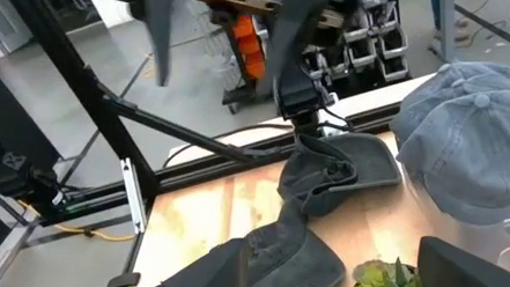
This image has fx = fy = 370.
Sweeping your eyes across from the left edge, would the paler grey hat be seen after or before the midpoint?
After
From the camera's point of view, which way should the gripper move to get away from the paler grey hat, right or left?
Left
